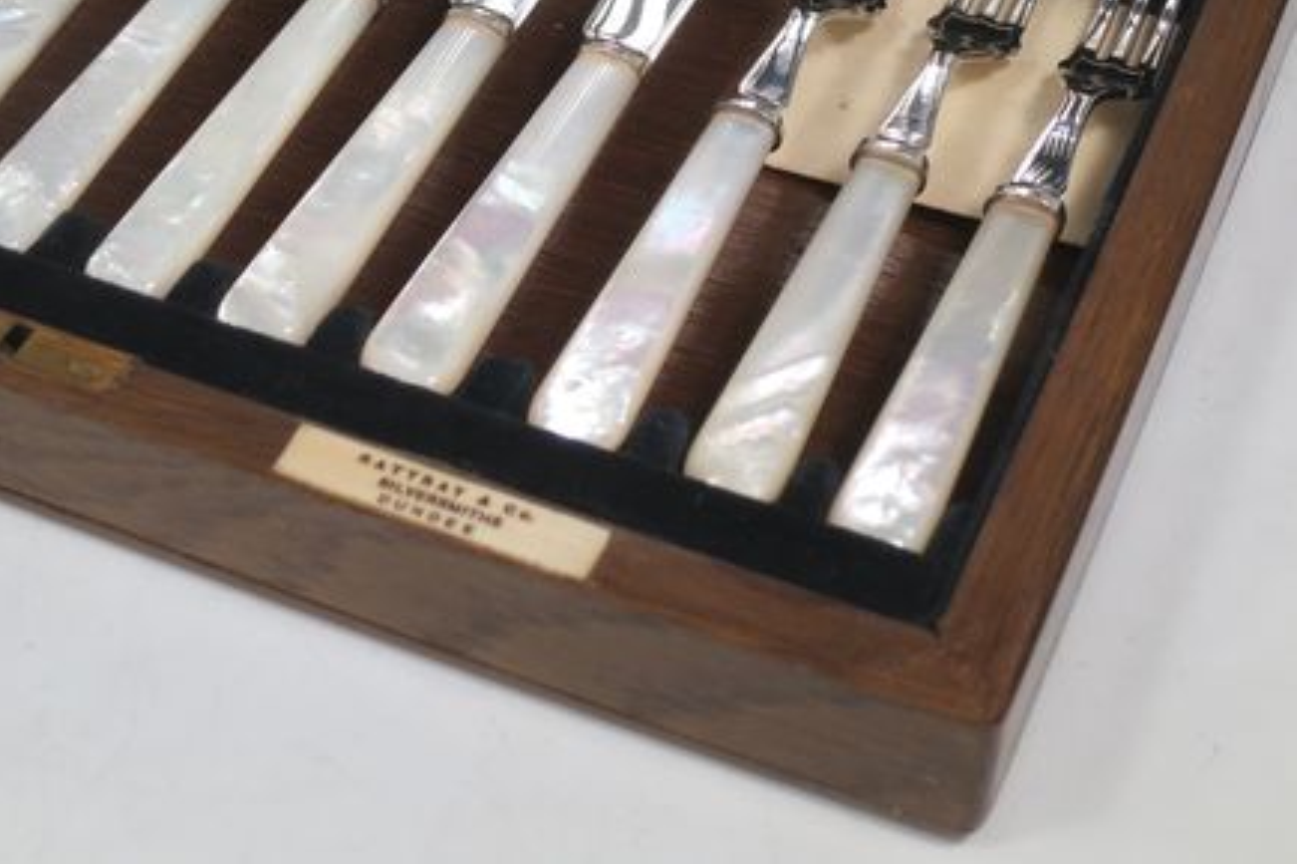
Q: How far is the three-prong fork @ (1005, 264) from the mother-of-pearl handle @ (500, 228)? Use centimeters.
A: 10.8
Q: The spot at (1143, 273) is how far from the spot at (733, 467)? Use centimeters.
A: 9.5
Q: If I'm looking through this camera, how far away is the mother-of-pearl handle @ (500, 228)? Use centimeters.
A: 89.7
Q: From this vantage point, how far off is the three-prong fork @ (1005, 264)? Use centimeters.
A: 89.1
